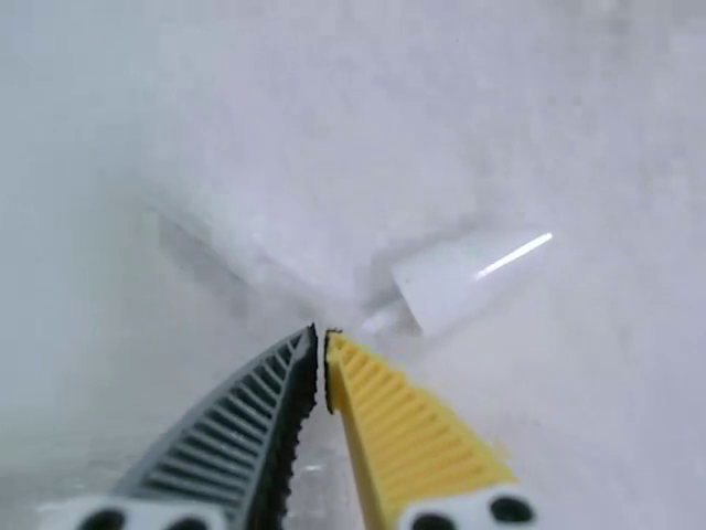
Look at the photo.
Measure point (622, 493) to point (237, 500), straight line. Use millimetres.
100 mm.

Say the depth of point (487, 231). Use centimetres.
14.0 cm.

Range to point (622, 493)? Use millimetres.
126 mm.

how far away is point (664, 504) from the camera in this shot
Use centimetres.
12.2 cm.

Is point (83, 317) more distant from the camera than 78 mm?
Yes.

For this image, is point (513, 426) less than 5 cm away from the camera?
No.

